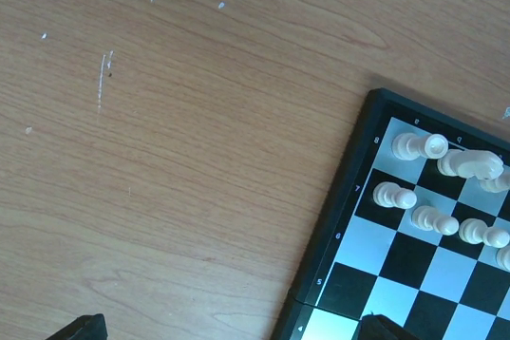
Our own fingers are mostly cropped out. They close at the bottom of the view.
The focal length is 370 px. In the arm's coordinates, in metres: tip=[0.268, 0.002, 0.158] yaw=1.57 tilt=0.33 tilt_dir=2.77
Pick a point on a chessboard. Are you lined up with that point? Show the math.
Chessboard: at (440, 285)
Spot straight below the gripper: (206, 228)
Gap right in the image ≈ 0.155 m
Gap up in the image ≈ -0.039 m
Image right, in the arm's axes = (cos(yaw), sin(yaw)) = (cos(1.57), sin(1.57)) = (0.001, 1.000)
Image up, in the arm's axes = (-sin(yaw), cos(yaw)) = (-1.000, 0.001)
Move = gap right · image right + gap up · image up = 0.155 · (0.001, 1.000) + (-0.039) · (-1.000, 0.001) = (0.039, 0.155) m
New position = tip + move = (0.268, 0.002) + (0.039, 0.155) = (0.307, 0.157) m
Distance to move = √(0.039² + 0.155²) = 0.160 m
Lined up (within 0.02 m)? 0.160 ≥ 0.02, so no
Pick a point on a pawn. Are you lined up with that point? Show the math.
Pawn: at (389, 195)
Spot straight below the gripper: (206, 228)
Gap right in the image ≈ 0.107 m
Gap up in the image ≈ 0.024 m
Image right, in the arm's axes = (cos(yaw), sin(yaw)) = (cos(1.57), sin(1.57)) = (0.001, 1.000)
Image up, in the arm's axes = (-sin(yaw), cos(yaw)) = (-1.000, 0.001)
Move = gap right · image right + gap up · image up = 0.107 · (0.001, 1.000) + 0.024 · (-1.000, 0.001) = (-0.024, 0.107) m
New position = tip + move = (0.268, 0.002) + (-0.024, 0.107) = (0.244, 0.109) m
Distance to move = √((-0.024)² + 0.107²) = 0.110 m
Lined up (within 0.02 m)? 0.110 ≥ 0.02, so no
